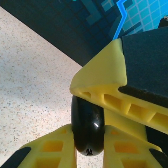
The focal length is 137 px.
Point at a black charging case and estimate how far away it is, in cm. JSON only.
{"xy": [87, 118], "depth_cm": 7.4}
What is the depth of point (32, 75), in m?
0.305
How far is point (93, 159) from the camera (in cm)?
33.7
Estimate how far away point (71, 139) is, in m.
0.070
